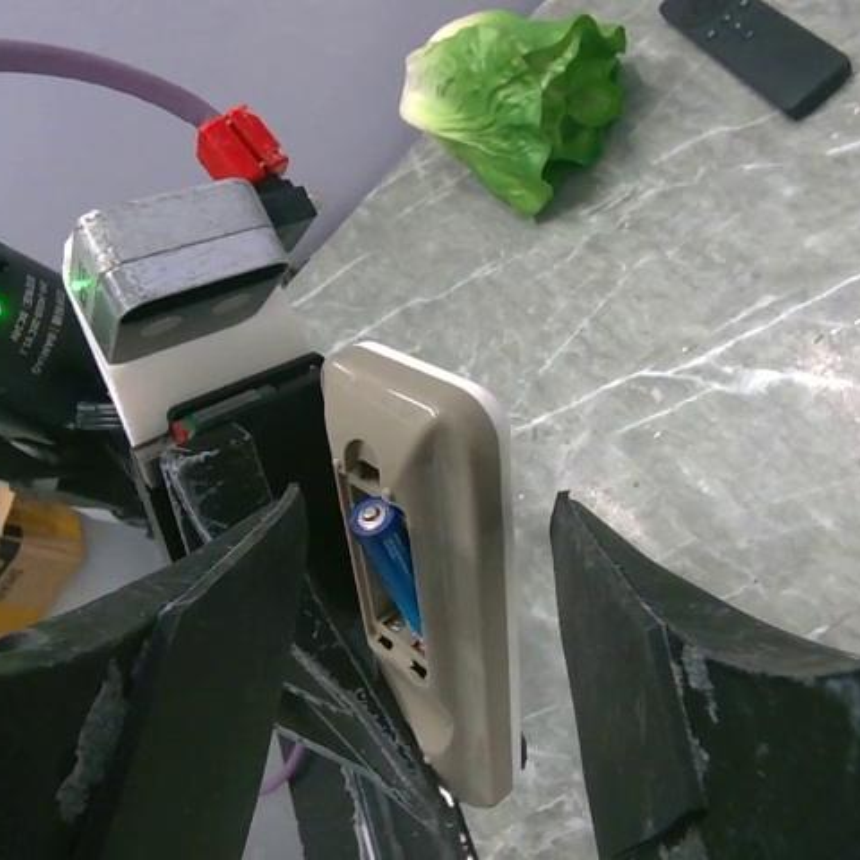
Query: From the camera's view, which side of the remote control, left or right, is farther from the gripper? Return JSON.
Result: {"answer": "right"}
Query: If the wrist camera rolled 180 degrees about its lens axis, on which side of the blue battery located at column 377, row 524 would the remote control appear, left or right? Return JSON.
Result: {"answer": "left"}
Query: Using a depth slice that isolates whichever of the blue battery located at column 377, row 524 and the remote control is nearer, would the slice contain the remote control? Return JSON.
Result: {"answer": "no"}
